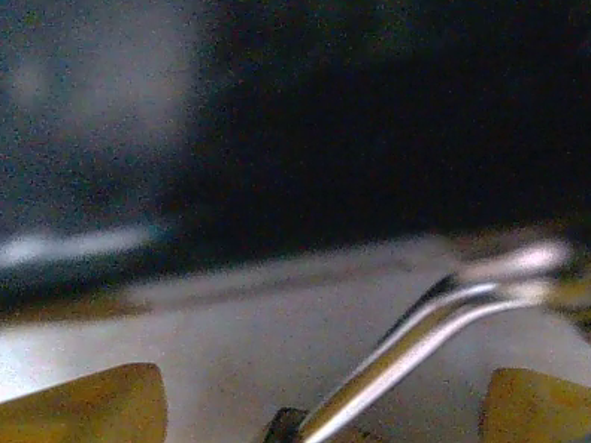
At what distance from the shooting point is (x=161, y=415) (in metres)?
0.094

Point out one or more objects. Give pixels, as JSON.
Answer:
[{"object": "painted tin box", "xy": [454, 88]}]

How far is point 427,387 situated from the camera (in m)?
0.095

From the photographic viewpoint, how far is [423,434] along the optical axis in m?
0.095

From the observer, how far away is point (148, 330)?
4.14 inches

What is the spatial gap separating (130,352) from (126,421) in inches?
1.18

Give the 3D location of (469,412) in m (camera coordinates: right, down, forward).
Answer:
(0.028, 0.030, 0.094)

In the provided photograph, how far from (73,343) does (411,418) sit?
2.42 inches

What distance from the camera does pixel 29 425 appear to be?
0.075 meters

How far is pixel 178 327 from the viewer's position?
0.103 m

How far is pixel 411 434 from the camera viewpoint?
0.095 m

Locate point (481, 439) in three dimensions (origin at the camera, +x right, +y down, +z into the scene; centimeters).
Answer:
(3.0, 3.5, 9.4)

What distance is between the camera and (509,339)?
0.307ft

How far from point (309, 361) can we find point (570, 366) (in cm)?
4.2
